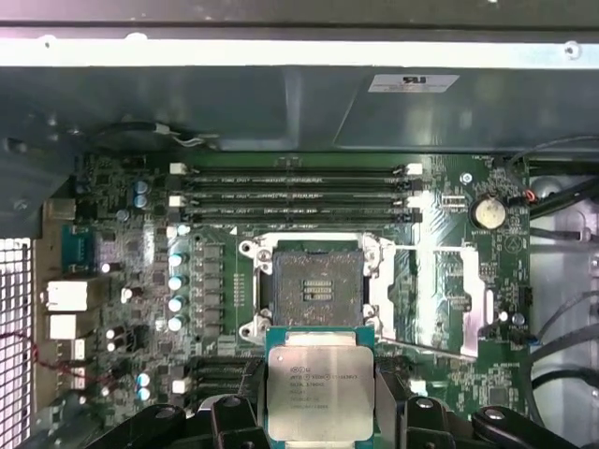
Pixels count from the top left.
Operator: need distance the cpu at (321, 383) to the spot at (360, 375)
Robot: 16 millimeters
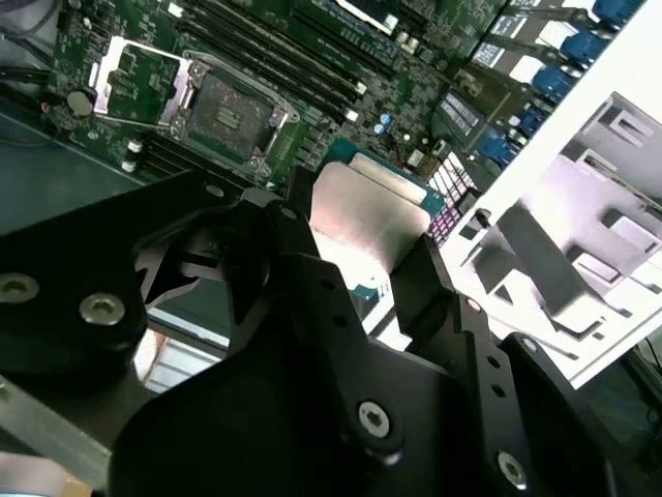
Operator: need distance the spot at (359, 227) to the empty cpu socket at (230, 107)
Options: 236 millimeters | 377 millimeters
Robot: 236 millimeters
